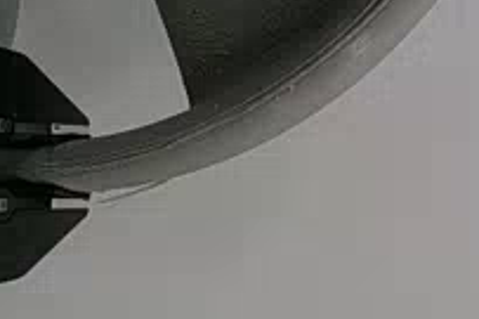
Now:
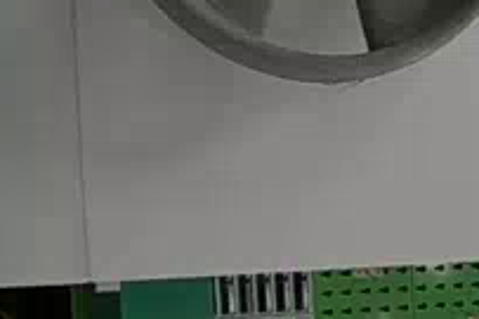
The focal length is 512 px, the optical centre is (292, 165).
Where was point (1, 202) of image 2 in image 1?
out of view
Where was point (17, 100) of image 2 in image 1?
out of view
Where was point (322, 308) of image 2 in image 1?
out of view
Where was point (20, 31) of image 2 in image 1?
out of view
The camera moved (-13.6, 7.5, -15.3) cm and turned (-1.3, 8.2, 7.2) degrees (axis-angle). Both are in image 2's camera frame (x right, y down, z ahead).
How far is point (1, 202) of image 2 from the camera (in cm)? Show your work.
Same point in image 1: out of view, so can't triangulate
Depth by eye: about 41.4 cm
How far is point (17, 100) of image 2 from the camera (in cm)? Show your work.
Same point in image 1: out of view, so can't triangulate
Depth by eye: about 41.2 cm
